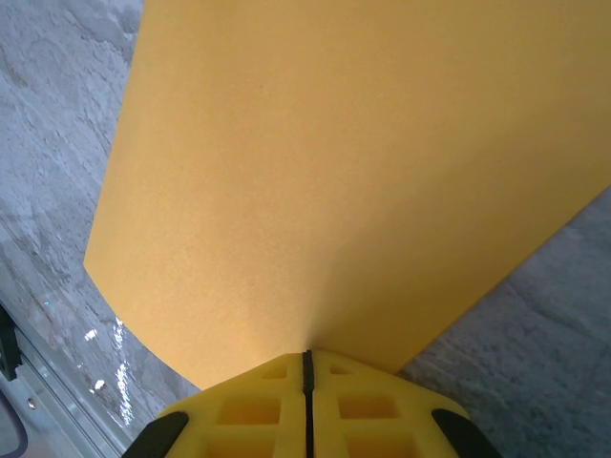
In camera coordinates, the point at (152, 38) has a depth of 9.2 centimetres.
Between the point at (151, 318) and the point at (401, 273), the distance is 10.1 centimetres.
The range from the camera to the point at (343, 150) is 7.0 centimetres.
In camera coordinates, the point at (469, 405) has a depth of 7.2 centimetres.
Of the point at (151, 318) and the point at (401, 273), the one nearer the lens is the point at (401, 273).
